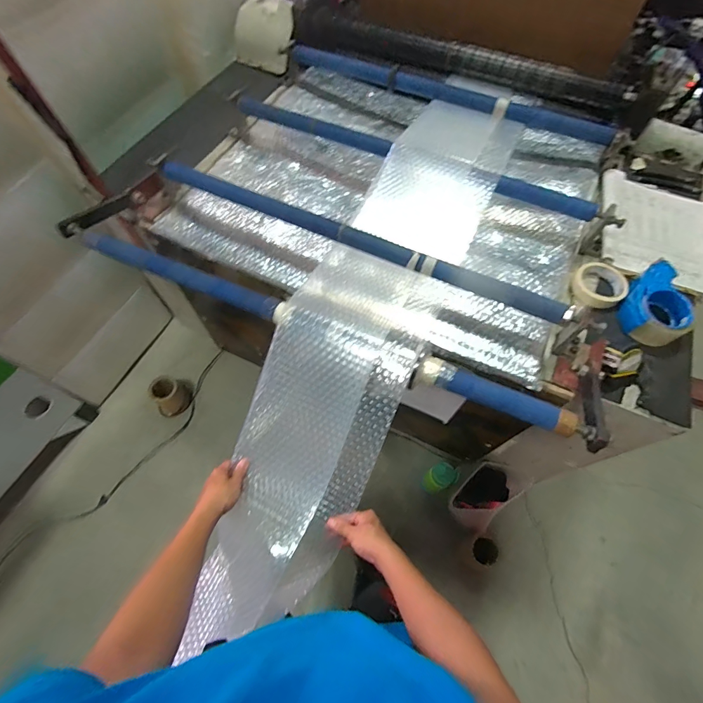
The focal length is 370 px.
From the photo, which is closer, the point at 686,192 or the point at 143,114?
the point at 686,192

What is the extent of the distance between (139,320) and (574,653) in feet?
5.809

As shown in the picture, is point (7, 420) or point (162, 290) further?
point (162, 290)

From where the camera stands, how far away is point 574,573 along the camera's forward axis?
1152 millimetres

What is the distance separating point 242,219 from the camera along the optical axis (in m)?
0.821

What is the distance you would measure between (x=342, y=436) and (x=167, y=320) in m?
1.191

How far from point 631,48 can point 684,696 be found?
1.668 metres

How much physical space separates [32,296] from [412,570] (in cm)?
122.5

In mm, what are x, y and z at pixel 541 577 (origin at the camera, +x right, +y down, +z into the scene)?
(596, 710, 1172)

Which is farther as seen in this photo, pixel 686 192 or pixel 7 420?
pixel 7 420

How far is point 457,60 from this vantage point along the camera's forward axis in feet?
3.135

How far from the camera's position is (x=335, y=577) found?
3.715 feet

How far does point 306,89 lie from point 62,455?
57.16 inches

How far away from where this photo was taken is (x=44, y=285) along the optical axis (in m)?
1.082

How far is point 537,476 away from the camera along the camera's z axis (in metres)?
1.013

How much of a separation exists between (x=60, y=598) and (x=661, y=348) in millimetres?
1724

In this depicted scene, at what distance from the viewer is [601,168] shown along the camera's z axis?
0.883m

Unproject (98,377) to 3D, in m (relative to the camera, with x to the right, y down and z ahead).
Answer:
(-0.908, 0.095, 1.342)

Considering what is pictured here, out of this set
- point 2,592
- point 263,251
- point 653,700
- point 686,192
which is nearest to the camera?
point 263,251

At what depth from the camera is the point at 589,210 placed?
0.711m

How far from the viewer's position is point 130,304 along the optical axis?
1.343 meters

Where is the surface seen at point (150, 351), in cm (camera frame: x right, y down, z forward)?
(-80.8, -0.1, 149.9)

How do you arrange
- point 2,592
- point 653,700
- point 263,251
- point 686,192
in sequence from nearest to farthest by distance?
1. point 263,251
2. point 686,192
3. point 653,700
4. point 2,592
